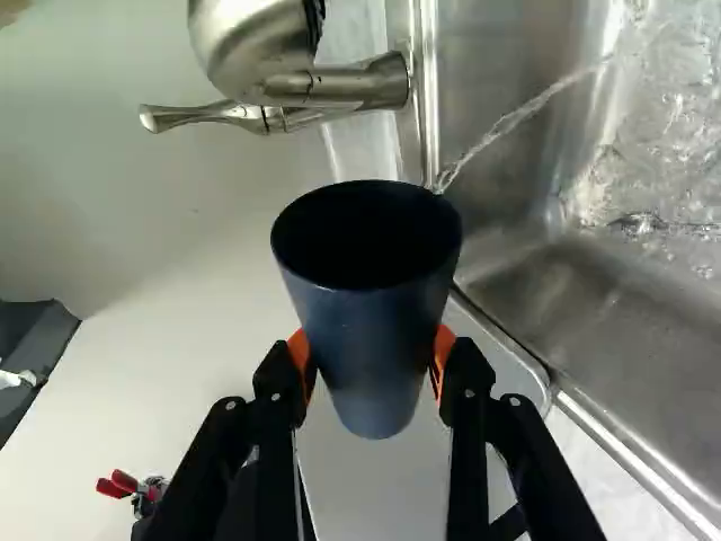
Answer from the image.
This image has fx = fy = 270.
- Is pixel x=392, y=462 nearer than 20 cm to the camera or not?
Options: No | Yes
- No
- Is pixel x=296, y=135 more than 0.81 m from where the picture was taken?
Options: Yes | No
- No
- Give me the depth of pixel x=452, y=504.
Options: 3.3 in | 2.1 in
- 3.3 in
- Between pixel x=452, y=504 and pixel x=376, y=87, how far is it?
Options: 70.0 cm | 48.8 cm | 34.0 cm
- 34.0 cm
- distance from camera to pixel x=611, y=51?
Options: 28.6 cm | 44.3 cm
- 28.6 cm
